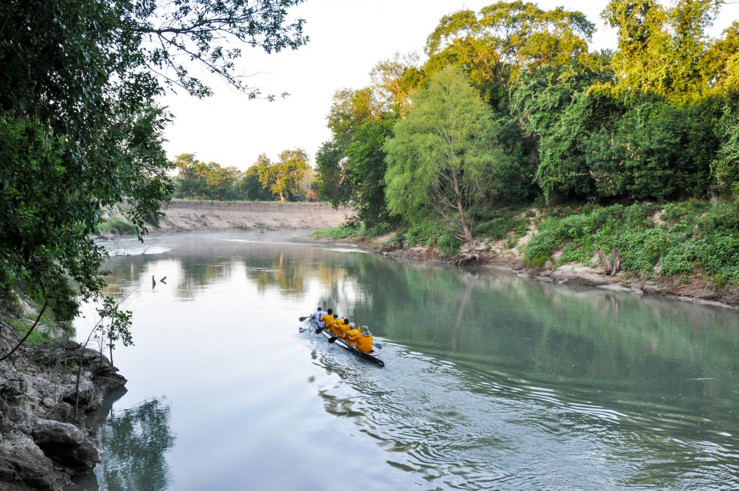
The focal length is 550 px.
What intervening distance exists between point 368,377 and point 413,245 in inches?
1178

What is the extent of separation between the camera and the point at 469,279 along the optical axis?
2864 cm

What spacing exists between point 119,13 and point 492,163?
27774 millimetres

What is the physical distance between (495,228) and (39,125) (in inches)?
1230

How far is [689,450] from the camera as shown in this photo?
8.54m

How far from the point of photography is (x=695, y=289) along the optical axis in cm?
2092

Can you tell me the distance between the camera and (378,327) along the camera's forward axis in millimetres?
17328

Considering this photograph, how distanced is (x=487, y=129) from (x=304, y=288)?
52.9 ft

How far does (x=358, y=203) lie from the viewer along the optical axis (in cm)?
4994

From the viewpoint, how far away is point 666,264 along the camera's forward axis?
2211 cm

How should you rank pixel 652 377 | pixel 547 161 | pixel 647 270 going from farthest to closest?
pixel 547 161 → pixel 647 270 → pixel 652 377

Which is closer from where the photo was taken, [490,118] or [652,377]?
[652,377]

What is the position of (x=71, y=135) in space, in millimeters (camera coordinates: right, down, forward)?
(-3451, -1269, 6422)

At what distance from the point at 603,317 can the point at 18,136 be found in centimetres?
1789

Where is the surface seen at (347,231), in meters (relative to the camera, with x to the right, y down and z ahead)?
(-2.34, -1.46, 59.53)

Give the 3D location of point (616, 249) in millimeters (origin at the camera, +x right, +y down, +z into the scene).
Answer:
(11202, 175, 25188)

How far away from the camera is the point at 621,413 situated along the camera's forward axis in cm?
1006

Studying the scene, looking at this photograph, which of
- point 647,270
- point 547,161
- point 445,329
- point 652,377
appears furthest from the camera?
point 547,161

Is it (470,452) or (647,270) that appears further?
(647,270)

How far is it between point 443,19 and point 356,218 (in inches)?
767

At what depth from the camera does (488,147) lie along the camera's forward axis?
3450 centimetres

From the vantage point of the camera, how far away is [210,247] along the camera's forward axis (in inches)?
2000

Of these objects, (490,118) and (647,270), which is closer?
(647,270)
